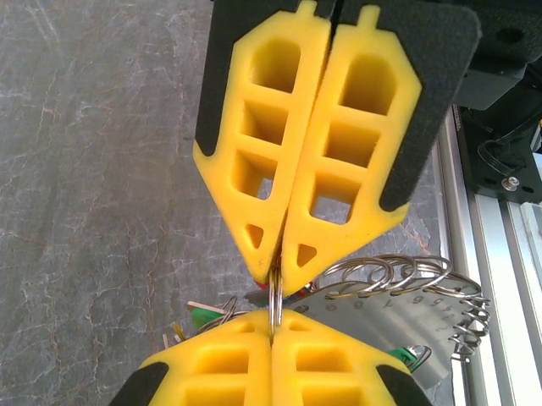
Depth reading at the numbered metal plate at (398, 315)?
0.128 m.
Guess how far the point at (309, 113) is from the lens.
0.070 m.
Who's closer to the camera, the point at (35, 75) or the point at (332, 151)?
The point at (332, 151).
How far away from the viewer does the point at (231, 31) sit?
0.071 m.
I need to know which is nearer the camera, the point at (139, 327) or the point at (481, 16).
The point at (481, 16).
